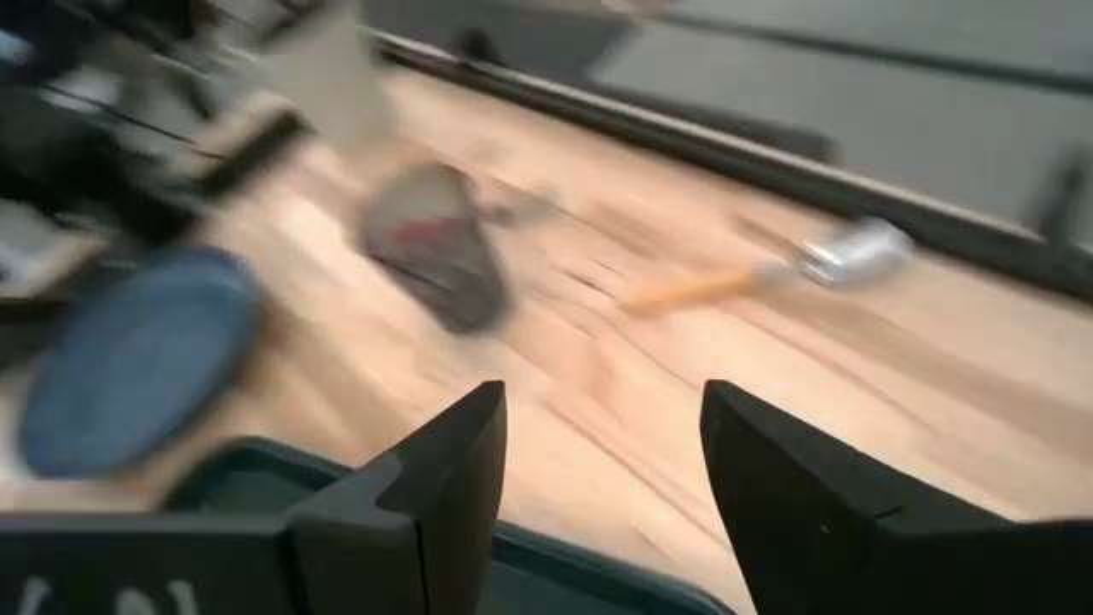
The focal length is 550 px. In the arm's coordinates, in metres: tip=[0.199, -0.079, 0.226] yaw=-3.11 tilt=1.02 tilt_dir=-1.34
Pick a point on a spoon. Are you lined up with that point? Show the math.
Spoon: pixel (752, 275)
Going straight down, the gripper lands at: (706, 593)
Error right in the image ≈ 0.066 m
Error up in the image ≈ 0.209 m
Image right, in the arm's axes = (cos(yaw), sin(yaw)) = (cos(-3.11), sin(-3.11)) = (-1.000, -0.032)
Image up, in the arm's axes = (-sin(yaw), cos(yaw)) = (0.032, -1.000)
Move = error right × image right + error up × image up = 0.066 × (-1.000, -0.032) + 0.209 × (0.032, -1.000) = (-0.059, -0.211) m
New position = tip + move = (0.199, -0.079) + (-0.059, -0.211) = (0.140, -0.290) m
Length of the move = √((-0.059)² + (-0.211)²) = 0.219 m
Lined up (within 0.02 m)? 0.219 ≥ 0.02, so no
